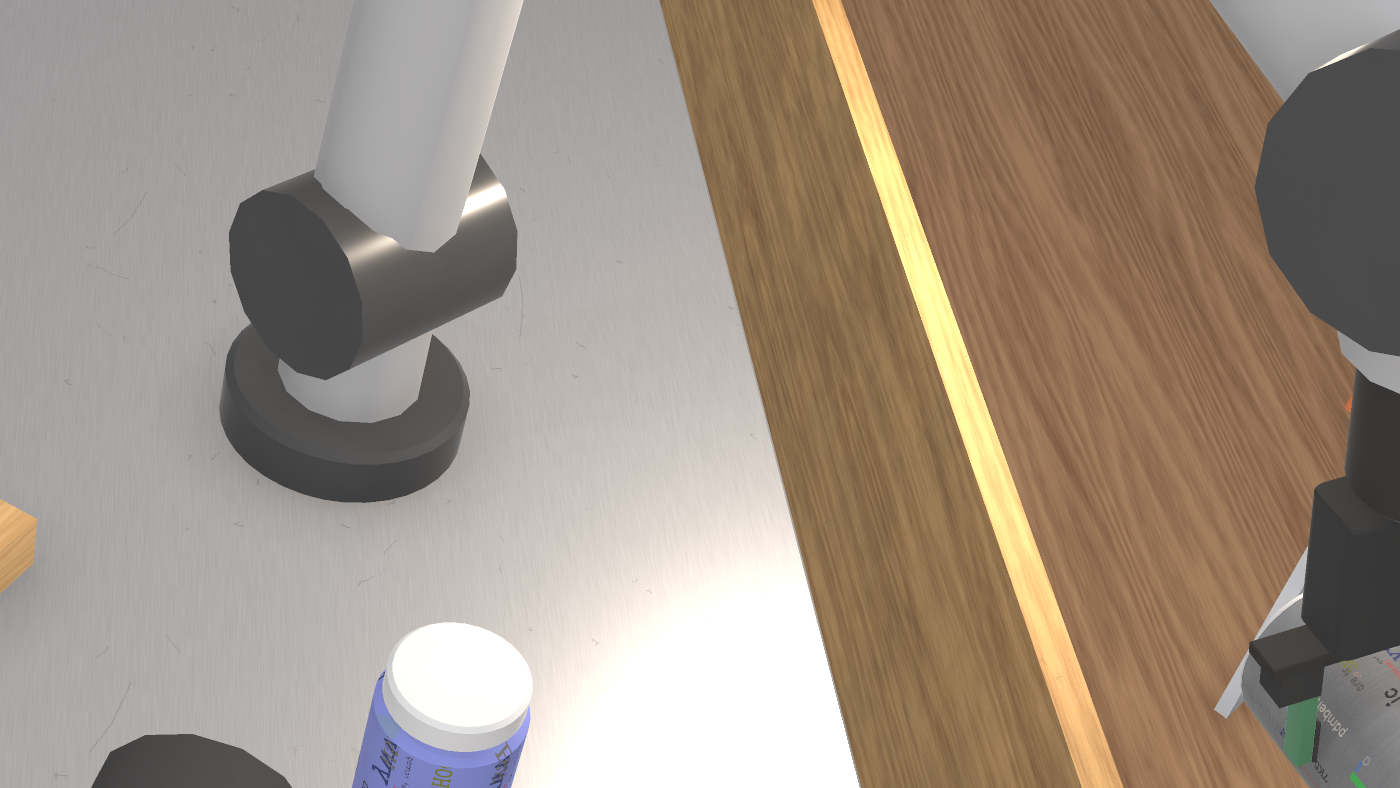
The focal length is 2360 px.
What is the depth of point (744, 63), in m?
1.616
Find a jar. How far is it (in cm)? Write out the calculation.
Location: (447, 712)
Endpoints: (373, 697), (526, 732)
Size in the image = sqrt((526 - 373)**2 + (732 - 697)**2) = 157 px
True size ~ 6.4 cm
Depth = focal length * true size / size in the image = 2360 * 6.4 / 157 = 96.2 cm
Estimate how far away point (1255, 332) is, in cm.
265.4
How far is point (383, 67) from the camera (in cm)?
107.0
